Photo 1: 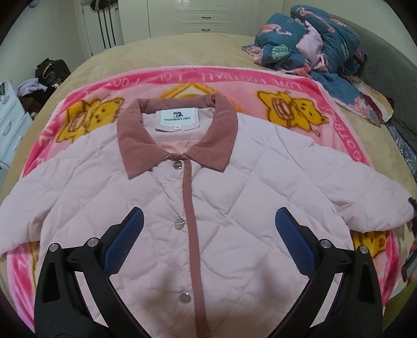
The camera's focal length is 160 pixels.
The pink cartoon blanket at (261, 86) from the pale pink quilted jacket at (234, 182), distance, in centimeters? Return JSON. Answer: {"answer_cm": 37.4}
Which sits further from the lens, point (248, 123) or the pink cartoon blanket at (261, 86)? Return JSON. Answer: {"answer": "pink cartoon blanket at (261, 86)"}
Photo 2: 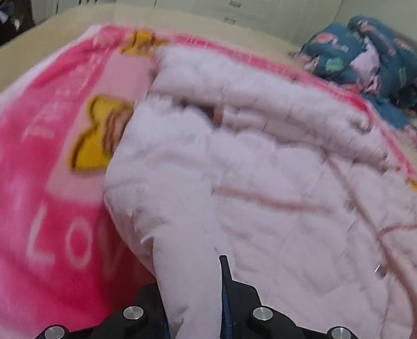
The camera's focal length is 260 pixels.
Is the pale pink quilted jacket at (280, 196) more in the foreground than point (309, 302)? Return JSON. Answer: {"answer": false}
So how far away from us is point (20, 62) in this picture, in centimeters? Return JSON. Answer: {"answer_cm": 43.7}
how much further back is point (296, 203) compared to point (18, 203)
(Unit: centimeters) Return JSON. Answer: {"answer_cm": 7.3}
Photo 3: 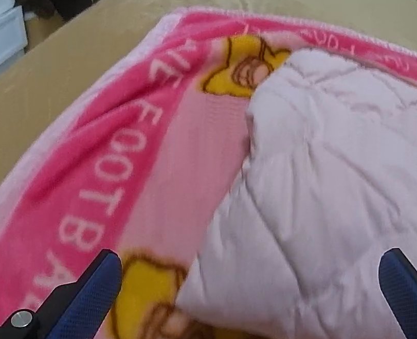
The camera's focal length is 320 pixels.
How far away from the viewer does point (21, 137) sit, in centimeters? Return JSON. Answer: {"answer_cm": 36.2}
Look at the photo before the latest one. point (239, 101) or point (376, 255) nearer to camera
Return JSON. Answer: {"answer": "point (376, 255)"}
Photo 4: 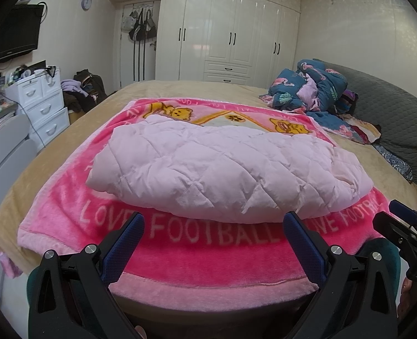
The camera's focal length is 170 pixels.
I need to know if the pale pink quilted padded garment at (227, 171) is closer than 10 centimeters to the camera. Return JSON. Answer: {"answer": false}
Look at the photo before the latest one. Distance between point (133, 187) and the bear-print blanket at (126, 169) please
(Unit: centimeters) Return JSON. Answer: {"answer_cm": 2.6}
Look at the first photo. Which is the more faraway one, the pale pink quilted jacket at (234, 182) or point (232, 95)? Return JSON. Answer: {"answer": "point (232, 95)"}
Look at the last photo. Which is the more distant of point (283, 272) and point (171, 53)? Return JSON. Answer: {"answer": "point (171, 53)"}
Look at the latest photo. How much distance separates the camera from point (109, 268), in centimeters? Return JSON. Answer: {"answer_cm": 6.2}
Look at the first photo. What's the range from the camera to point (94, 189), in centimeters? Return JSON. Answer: {"answer_cm": 21.3}
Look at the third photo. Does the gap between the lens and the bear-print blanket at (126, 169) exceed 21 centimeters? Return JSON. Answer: {"answer": true}
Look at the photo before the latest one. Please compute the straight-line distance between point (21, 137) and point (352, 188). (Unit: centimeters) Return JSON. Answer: {"answer_cm": 38.6}
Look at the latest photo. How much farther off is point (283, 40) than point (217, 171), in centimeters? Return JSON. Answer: {"answer_cm": 188.2}
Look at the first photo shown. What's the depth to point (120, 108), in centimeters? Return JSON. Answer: {"answer_cm": 36.8}
